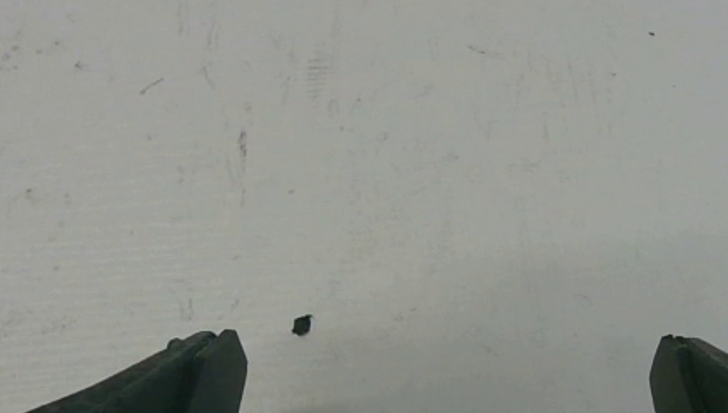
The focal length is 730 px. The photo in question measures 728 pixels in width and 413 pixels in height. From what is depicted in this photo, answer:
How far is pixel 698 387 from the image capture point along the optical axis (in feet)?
0.388

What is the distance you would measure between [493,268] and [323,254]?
0.050m

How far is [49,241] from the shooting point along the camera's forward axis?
0.219 metres

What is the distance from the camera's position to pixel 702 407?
0.115m

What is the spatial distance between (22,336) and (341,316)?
8.4 cm

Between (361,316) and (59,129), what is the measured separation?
0.113 m

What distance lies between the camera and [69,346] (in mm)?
201

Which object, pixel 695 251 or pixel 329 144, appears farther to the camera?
pixel 329 144

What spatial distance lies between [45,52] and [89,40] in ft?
0.045

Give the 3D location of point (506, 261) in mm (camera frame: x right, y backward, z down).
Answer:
(43, -211, 16)

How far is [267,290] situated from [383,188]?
0.154 ft

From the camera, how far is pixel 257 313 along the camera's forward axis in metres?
0.204

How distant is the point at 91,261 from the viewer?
8.45 inches

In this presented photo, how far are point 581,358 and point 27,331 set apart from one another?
15.0cm

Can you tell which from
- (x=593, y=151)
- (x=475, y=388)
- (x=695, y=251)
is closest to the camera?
(x=475, y=388)

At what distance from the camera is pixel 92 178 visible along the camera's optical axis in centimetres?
23.0

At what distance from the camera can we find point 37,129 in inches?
9.44

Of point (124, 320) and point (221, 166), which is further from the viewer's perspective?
point (221, 166)

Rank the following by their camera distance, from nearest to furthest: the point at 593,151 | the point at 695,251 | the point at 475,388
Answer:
the point at 475,388 < the point at 695,251 < the point at 593,151

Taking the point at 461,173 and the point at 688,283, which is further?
the point at 461,173

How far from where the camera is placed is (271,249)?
0.215 m

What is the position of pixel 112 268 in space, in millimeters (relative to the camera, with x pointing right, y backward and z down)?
(-69, -213, 18)

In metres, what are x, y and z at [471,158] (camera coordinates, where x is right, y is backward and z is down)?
(0.035, -0.231, -0.015)
